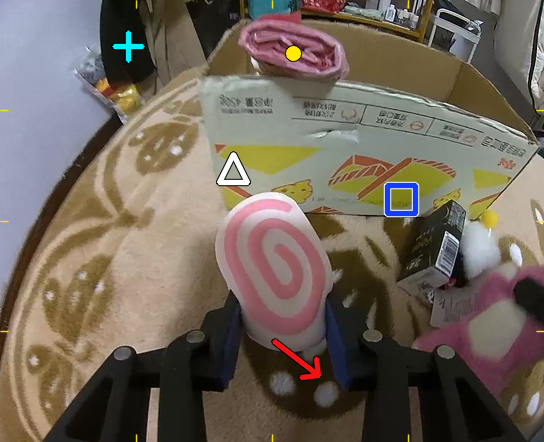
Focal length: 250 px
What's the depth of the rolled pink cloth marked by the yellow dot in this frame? Roughly 8.2 cm
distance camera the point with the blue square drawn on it Roughly 17.0 cm
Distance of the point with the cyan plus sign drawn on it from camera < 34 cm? No
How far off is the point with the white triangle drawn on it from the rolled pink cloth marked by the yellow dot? Roughly 8.3 cm
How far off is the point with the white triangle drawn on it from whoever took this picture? Roughly 15.1 cm
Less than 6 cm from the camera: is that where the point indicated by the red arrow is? No
